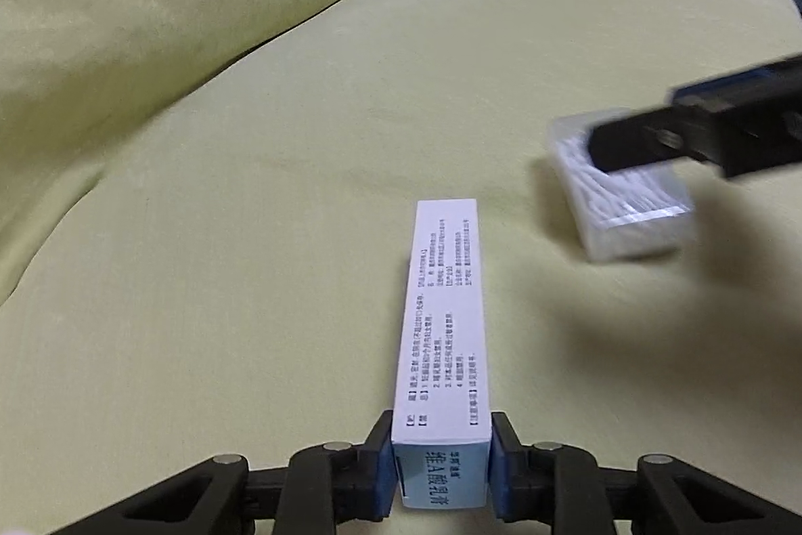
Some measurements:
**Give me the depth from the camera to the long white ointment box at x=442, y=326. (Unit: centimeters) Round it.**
15 cm from the camera.

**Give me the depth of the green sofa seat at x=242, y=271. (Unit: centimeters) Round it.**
26 cm from the camera.

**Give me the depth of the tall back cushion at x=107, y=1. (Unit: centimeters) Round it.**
33 cm from the camera.

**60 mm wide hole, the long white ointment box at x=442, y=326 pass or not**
Yes

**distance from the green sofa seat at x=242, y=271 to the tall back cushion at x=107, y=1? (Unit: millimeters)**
Best guess: 334 mm.

